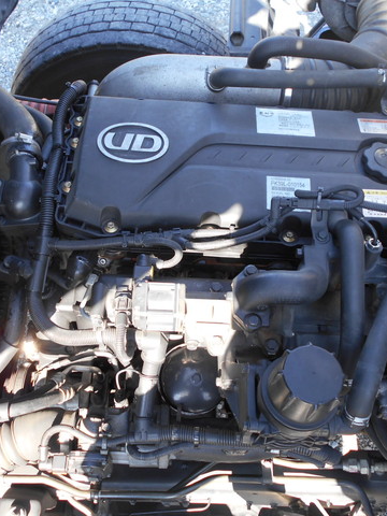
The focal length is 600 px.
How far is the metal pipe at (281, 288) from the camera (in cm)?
102.3
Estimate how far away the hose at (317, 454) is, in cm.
110.2
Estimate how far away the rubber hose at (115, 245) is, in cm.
98.6
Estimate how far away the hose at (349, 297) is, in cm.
98.1
